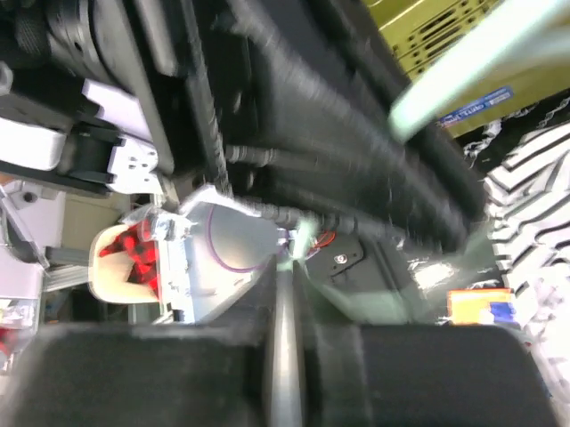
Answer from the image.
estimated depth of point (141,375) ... 3.1 cm
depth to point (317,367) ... 4.1 cm
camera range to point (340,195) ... 10.9 cm
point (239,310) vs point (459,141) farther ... Point (459,141)
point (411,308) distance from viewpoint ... 45.3 cm
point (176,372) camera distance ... 3.1 cm
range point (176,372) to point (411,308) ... 46.7 cm
